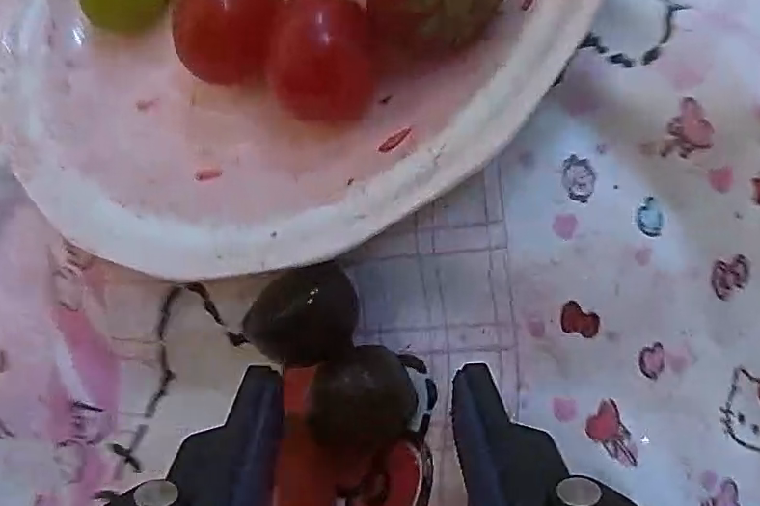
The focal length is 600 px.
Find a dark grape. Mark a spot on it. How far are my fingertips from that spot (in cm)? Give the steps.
Where the fingertips would meet: pixel (372, 395), depth ≈ 12.9 cm
Dark grape: pixel (363, 393), depth ≈ 12.6 cm
Ahead = object depth − fingertip depth = 12.6 − 12.9 = -0.3 cm
Right of the fingertips ≈ -0.2 cm
Down from the fingertips ≈ -0.1 cm
Total distance = √(ahead² + right² + down²) = √((-0.3)² + (-0.2)² + (-0.1)²) = 0.4 cm
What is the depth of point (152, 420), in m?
0.154
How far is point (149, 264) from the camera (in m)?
0.135
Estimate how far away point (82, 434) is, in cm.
16.0
